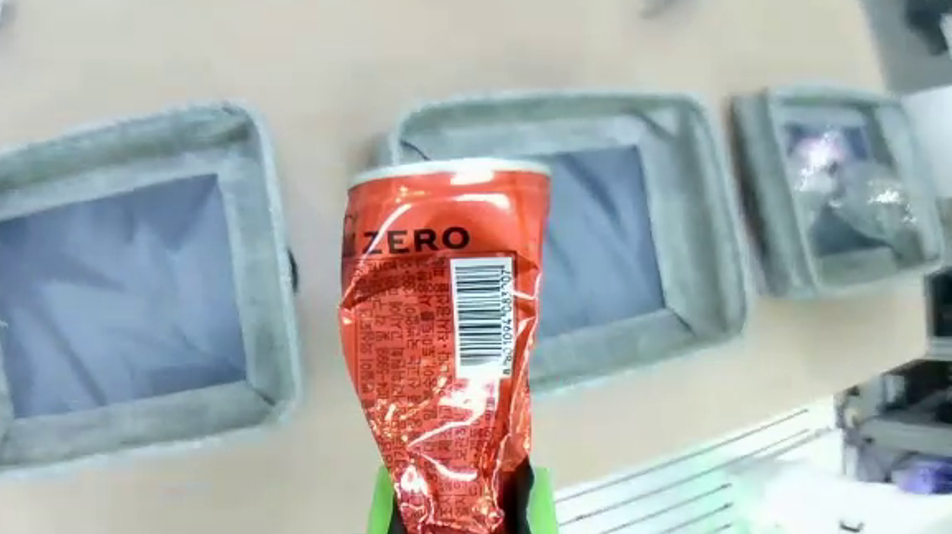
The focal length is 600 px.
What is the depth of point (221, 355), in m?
0.435
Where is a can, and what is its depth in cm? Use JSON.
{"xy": [451, 383], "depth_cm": 13.1}
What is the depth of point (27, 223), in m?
0.389
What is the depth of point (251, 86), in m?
0.432
